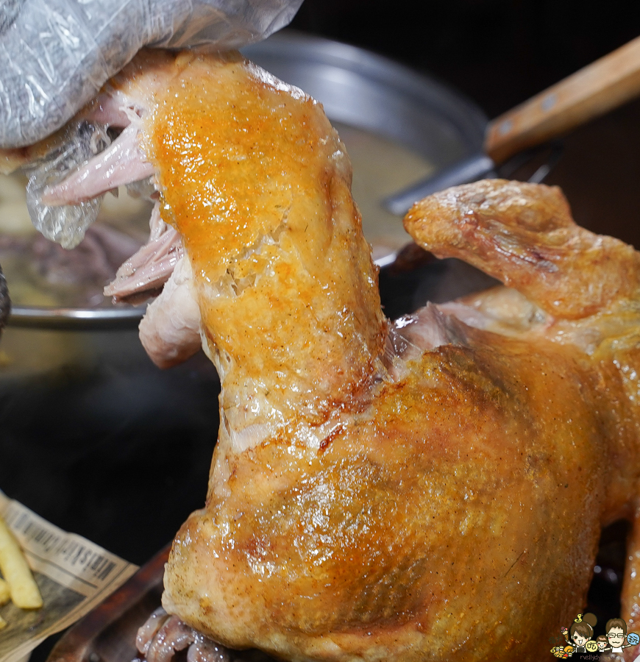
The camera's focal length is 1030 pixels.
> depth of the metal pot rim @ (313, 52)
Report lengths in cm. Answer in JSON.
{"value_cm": 57}
